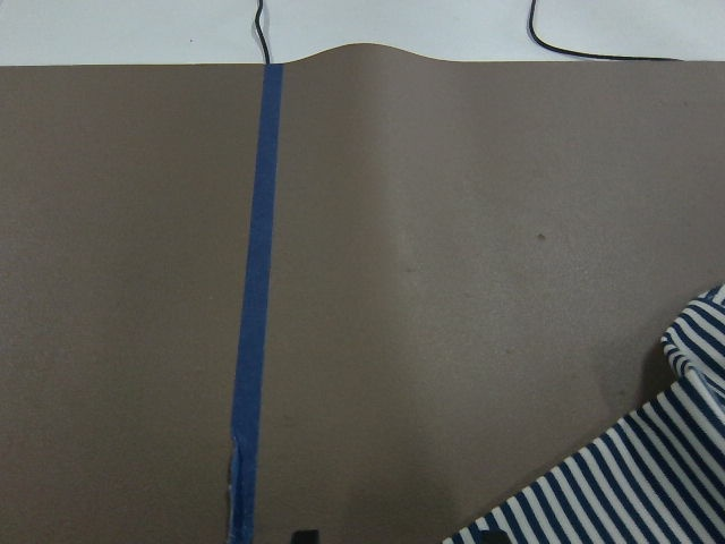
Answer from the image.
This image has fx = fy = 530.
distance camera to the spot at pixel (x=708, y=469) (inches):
7
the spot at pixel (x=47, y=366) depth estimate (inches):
8
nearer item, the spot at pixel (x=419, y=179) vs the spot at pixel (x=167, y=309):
spot at pixel (x=167, y=309)
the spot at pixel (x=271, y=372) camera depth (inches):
8
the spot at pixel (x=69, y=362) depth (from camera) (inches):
8
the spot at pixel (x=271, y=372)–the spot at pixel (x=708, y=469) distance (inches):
6
